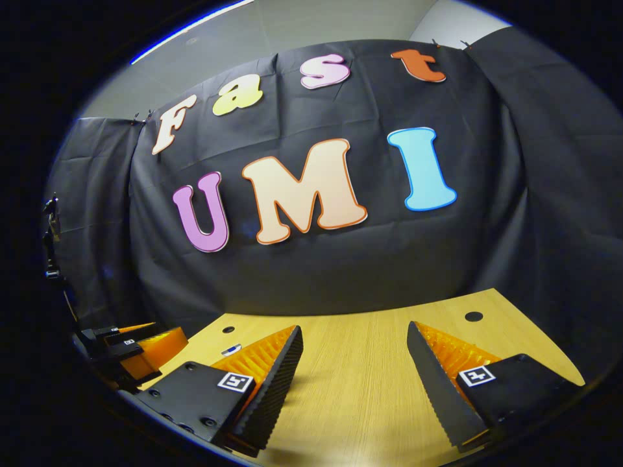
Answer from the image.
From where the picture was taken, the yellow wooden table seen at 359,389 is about 29.9 centimetres away.
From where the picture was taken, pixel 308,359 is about 44.5 centimetres away.
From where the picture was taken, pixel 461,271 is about 54.1 centimetres away.
